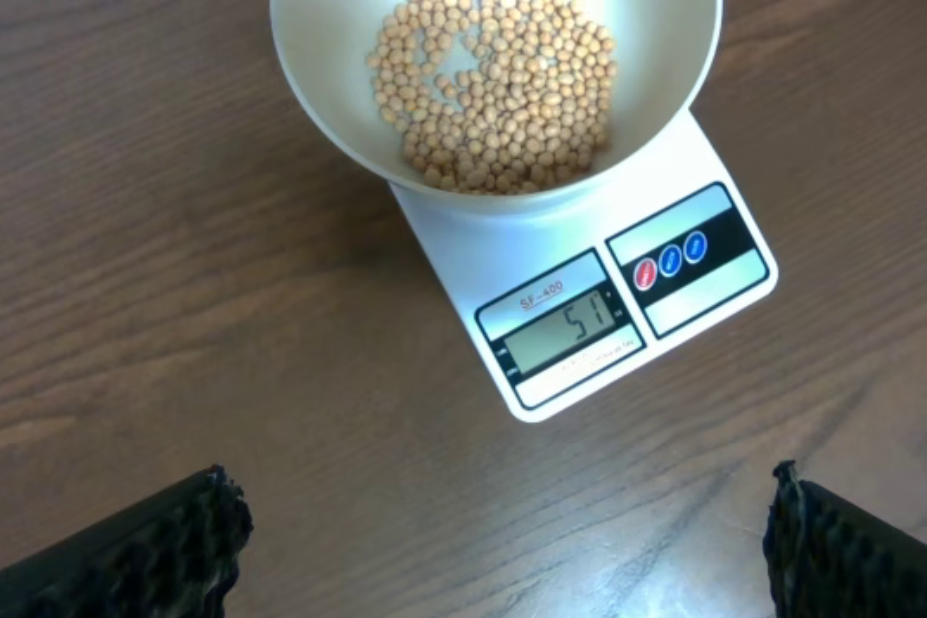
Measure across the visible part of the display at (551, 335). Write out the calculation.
Real span ≈ 5.2 cm
Edges: (513, 355), (608, 307)
Span in pixels = √((608 - 513)² + (355 - 307)²) = 106 px
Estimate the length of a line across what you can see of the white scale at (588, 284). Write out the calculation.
Real span ≈ 15.1 cm
Edges: (457, 309), (724, 166)
Span in pixels = √((724 - 457)² + (309 - 166)²) = 303 px
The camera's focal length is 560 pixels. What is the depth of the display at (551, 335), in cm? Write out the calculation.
Distance = focal length · real span / span in pixels = 560 · 5.2 / 106 = 27.5 cm
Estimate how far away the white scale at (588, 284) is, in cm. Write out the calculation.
Distance = focal length · real span / span in pixels = 560 · 15.1 / 303 = 27.9 cm
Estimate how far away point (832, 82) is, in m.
0.31
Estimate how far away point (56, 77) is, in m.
0.31
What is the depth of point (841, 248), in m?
0.29
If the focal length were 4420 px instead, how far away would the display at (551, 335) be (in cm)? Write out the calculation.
Distance = focal length · real span / span in pixels = 4420 · 5.2 / 106 = 216.8 cm
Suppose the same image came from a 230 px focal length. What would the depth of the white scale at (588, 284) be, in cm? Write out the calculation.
Distance = focal length · real span / span in pixels = 230 · 15.1 / 303 = 11.5 cm
